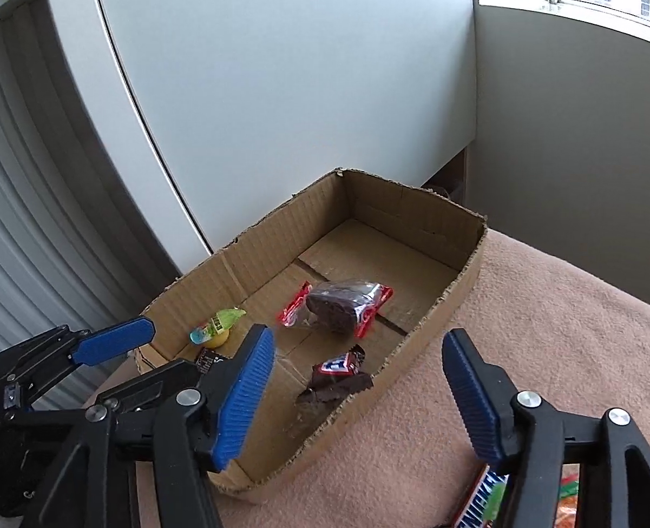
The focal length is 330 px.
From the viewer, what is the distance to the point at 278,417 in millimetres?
218

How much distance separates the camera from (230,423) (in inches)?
2.97

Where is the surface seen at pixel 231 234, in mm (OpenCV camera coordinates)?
(-100, -31, 347)

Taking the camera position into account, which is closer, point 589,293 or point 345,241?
point 589,293

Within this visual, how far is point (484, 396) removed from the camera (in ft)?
0.236

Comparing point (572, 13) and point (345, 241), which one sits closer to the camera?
point (345, 241)

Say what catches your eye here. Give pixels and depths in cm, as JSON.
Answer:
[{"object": "chocolate bar", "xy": [337, 374], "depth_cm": 17.3}, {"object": "red-ended dark snack", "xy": [337, 306], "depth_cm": 24.1}, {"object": "green-yellow jelly", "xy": [215, 330], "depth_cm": 25.9}, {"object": "open cardboard box", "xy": [461, 279], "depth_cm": 20.0}]

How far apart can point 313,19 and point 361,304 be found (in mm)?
296

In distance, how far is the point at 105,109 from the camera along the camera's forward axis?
7.68 inches

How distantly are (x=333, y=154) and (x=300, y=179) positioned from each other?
5.6 cm

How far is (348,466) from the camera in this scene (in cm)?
18.8

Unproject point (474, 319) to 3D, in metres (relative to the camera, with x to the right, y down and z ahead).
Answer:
(0.117, 0.045, 0.242)

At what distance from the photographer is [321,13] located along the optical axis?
288 mm

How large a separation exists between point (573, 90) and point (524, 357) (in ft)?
1.753

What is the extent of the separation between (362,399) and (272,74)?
0.299 metres

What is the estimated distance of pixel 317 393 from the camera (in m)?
0.170

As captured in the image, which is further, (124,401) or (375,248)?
(375,248)

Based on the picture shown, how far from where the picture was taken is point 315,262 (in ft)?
1.040
